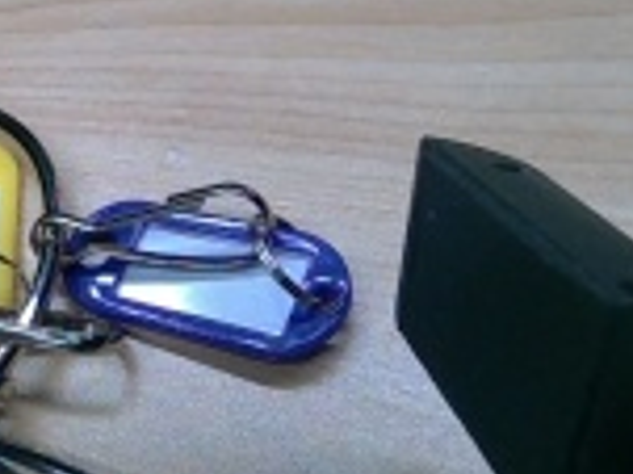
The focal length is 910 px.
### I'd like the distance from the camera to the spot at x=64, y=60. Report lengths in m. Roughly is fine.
0.18 metres

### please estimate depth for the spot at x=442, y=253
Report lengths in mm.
99 millimetres

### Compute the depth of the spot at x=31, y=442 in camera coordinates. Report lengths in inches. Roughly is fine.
5 inches

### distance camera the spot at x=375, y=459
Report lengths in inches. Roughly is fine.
5 inches

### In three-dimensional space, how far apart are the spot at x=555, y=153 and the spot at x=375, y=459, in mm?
60 millimetres

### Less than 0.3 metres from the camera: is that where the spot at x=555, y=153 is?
yep

